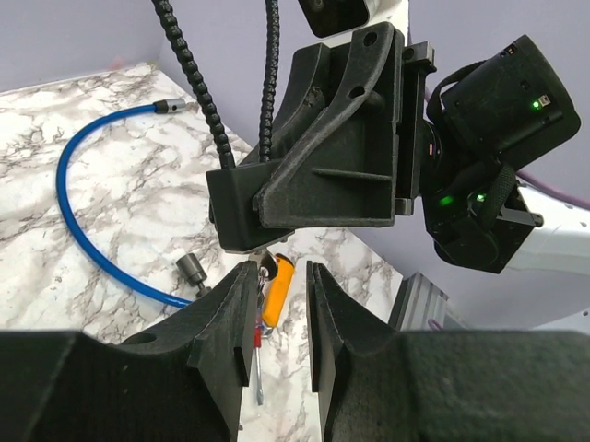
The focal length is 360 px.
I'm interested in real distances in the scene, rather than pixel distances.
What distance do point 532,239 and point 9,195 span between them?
0.57 meters

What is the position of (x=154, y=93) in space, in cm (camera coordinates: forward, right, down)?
(71.6, -28.7, -26.4)

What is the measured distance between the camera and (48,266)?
425mm

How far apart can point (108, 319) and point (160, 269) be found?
0.10 m

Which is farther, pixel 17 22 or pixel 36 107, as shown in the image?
pixel 36 107

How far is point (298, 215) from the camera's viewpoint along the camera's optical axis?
14.4 centimetres

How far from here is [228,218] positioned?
13.4cm

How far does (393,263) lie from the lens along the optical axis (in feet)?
2.58

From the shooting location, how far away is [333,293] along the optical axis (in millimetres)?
106

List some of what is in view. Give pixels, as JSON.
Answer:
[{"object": "small silver key", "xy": [268, 269]}]

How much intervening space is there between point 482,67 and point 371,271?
21.20 inches

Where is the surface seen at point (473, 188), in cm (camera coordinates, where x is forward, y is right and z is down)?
(26.2, 12.8, -2.7)

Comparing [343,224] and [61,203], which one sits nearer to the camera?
[343,224]

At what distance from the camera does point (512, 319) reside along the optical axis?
75.9 cm

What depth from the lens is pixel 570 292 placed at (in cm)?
67.9

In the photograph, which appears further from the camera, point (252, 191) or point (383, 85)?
point (383, 85)

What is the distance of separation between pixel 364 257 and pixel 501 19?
1.501 ft

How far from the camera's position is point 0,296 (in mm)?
383
